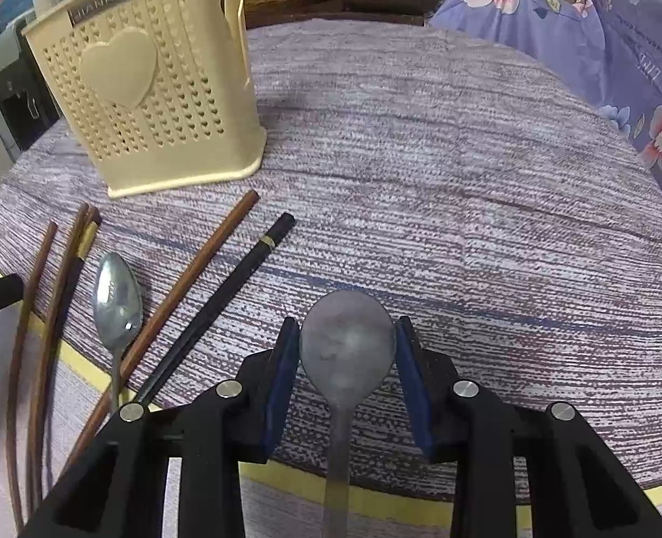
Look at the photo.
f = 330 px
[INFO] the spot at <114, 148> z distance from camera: 19 cm
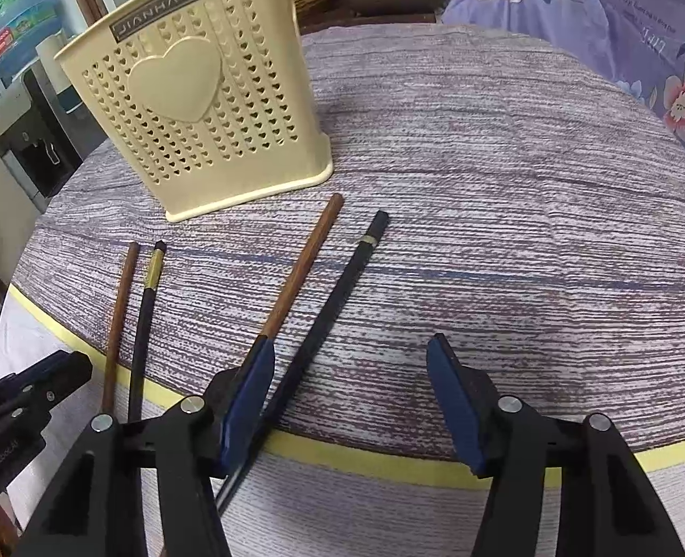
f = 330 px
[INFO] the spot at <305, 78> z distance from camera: 16 cm
